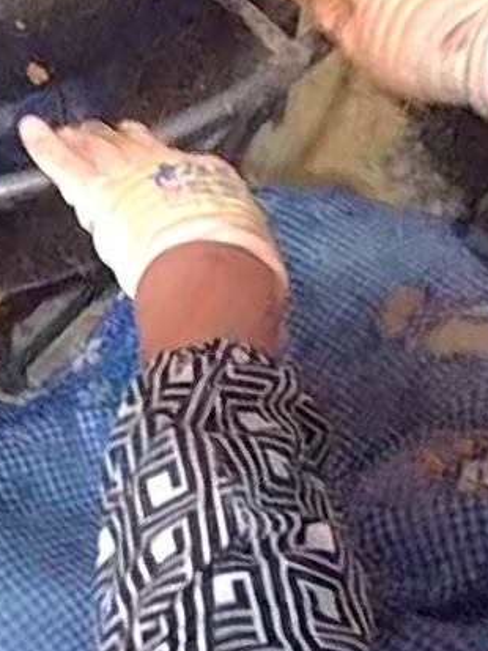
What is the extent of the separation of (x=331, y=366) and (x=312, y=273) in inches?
2.69

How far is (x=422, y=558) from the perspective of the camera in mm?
417

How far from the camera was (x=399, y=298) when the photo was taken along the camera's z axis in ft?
1.723

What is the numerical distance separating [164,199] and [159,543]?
19.6cm

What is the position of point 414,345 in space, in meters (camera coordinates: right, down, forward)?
(0.093, 0.011, 0.506)

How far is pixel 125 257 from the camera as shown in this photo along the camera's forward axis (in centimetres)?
42.8

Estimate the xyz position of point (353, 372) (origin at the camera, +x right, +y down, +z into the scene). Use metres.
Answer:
(0.060, 0.026, 0.503)

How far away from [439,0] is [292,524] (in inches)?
11.68

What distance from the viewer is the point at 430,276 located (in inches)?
20.74

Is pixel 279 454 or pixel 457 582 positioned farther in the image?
pixel 457 582

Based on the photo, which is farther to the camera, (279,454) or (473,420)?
(473,420)

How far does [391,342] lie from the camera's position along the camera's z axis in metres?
0.511

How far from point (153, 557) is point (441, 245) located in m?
0.330

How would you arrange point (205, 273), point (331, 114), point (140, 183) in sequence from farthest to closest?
point (331, 114) → point (140, 183) → point (205, 273)

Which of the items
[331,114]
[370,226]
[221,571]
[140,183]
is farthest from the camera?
[331,114]

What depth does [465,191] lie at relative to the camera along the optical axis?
3.549ft

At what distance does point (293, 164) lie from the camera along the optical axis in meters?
1.127

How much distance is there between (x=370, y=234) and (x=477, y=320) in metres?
0.098

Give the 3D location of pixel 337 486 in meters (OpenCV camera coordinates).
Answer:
(0.046, 0.079, 0.451)

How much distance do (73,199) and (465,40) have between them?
0.674 ft

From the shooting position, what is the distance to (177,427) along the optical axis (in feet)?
1.003

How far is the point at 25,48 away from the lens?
522mm

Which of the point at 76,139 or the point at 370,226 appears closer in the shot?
the point at 76,139
